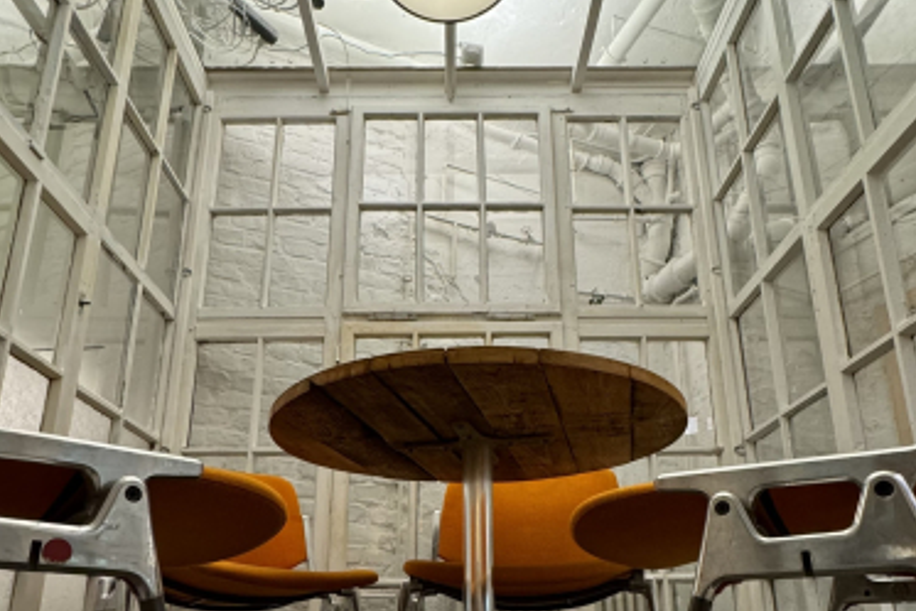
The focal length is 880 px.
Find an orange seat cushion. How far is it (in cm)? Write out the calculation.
Position in the image: (266, 580)
Opposite edges: (168, 580), (374, 582)
Size in the image = sqrt((374 - 168)^2 + (582 - 580)^2) = 206 px
Physical size ≈ 39.1 cm
Distance = focal length * physical size / size in the image = 880 * 39.1 / 206 = 167.0 cm
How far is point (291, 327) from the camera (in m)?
2.767
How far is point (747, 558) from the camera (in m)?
0.744
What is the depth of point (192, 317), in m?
2.764
